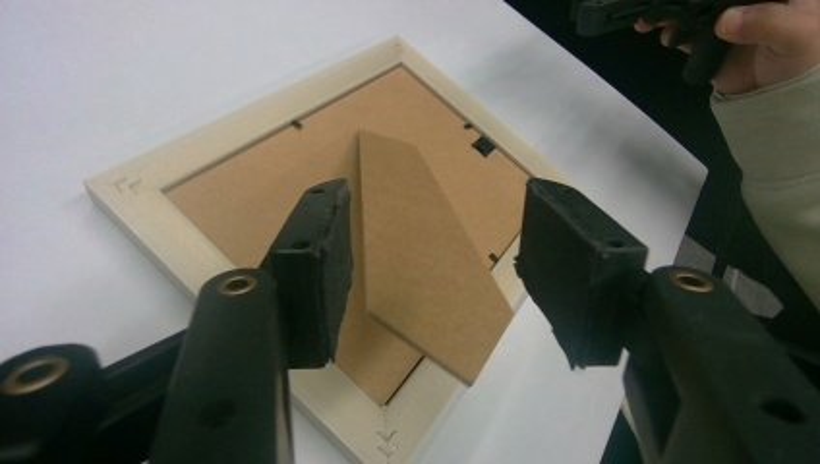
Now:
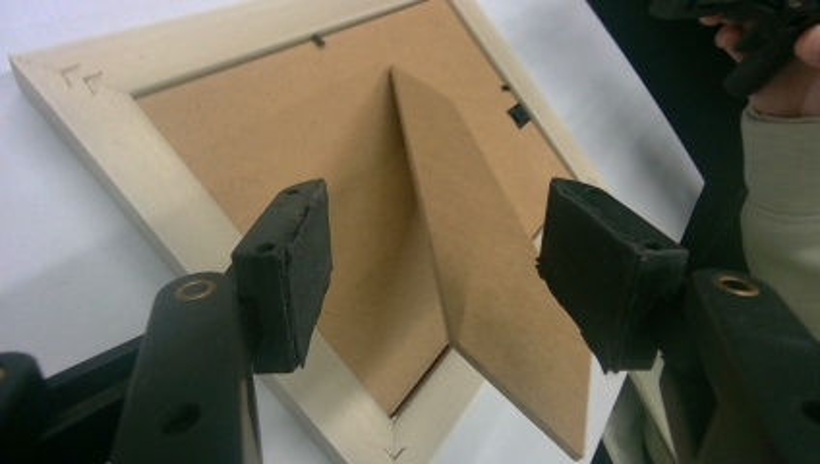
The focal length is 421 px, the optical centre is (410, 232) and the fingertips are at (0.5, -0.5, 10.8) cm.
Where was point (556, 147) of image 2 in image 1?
[523, 167]
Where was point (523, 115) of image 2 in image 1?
[487, 145]
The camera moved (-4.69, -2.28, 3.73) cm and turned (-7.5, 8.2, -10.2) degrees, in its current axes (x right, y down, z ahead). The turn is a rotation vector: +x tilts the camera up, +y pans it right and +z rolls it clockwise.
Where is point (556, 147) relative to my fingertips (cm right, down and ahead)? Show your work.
In image 1: (523, 167)
Lens distortion: small
Without the rotation = (523, 167) rotated by (7.5, -8.2, 10.2) degrees = (477, 128)
Parallax in x = 477 - 556 = -79 px
Pixels from centre = 477 - 410 = 67 px
Depth = (focal length * move right - pixels from centre * move ahead) / parallax = (421 * (-4.69) - 67 * 3.73) / (-79) = (-1974.49 - 249.91) / (-79) = -2224.4 / (-79) = 28.2 cm
Right of the camera = (x - centre x) * depth / focal length = (556 - 410) * 28.2 / 421 = 9.8 cm
Down from the camera = (y - centre y) * depth / focal length = (147 - 232) * 28.2 / 421 = -5.7 cm
From the fingertips = (right, down, depth) - fingertips = (9.8, -5.7, 28.2) - (0.5, -0.5, 10.8) = (9.3, -5.2, 17.4) cm
Would the fingertips close on that exact spot? no
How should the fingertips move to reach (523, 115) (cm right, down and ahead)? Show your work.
In image 1: (487, 145)
Lens distortion: small
Without the rotation = (487, 145) rotated by (7.5, -8.2, 10.2) degrees = (447, 98)
Parallax in x = 447 - 523 = -76 px
Pixels from centre = 447 - 410 = 37 px
Depth = (focal length * move right - pixels from centre * move ahead) / parallax = (421 * (-4.69) - 37 * 3.73) / (-76) = (-1974.49 - 138.01) / (-76) = -2112.5 / (-76) = 27.8 cm
Right of the camera = (x - centre x) * depth / focal length = (523 - 410) * 27.8 / 421 = 7.5 cm
Down from the camera = (y - centre y) * depth / focal length = (115 - 232) * 27.8 / 421 = -7.7 cm
From the fingertips = (right, down, depth) - fingertips = (7.5, -7.7, 27.8) - (0.5, -0.5, 10.8) = (7.0, -7.2, 17.0) cm
Would the fingertips close on that exact spot? no
